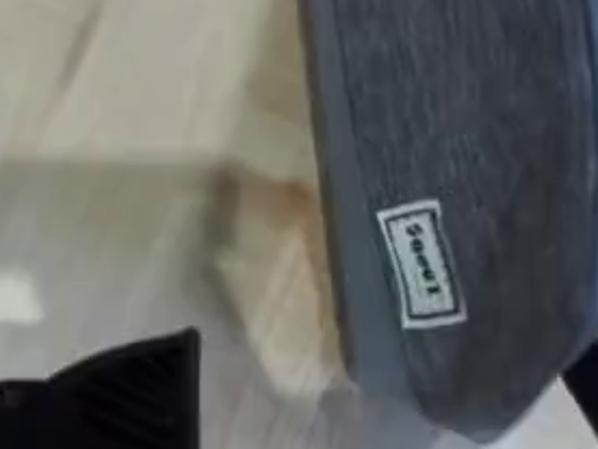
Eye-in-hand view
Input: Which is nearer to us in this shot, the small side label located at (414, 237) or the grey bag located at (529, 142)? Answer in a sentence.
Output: I'd say the grey bag.
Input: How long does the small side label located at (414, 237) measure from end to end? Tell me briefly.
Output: around 38 mm
